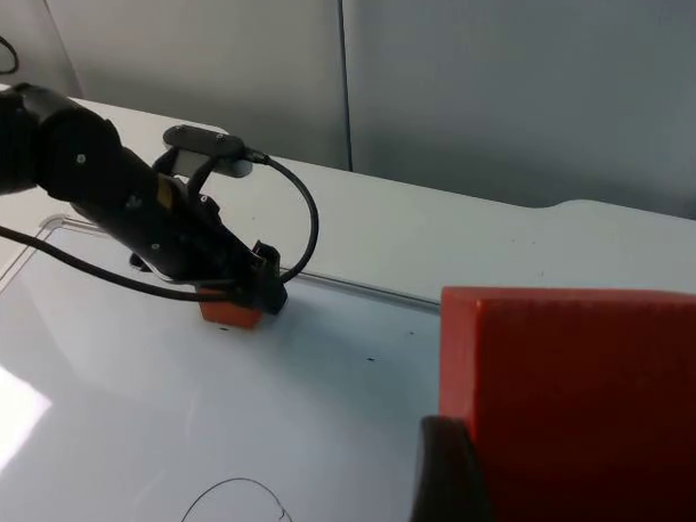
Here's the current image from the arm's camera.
Q: farther from camera: the red-orange cube seen at (x=577, y=405) than the spot at (x=79, y=22)?
A: no
Q: From this vantage point, how far off is the spot at (x=534, y=489)?
A: 10.4 centimetres
Q: How far is the spot at (x=534, y=489) located from the red-orange cube seen at (x=577, y=405)?
A: 1.4 centimetres
Q: I want to know how far the spot at (x=676, y=350) is from the camera.
A: 10.2 centimetres
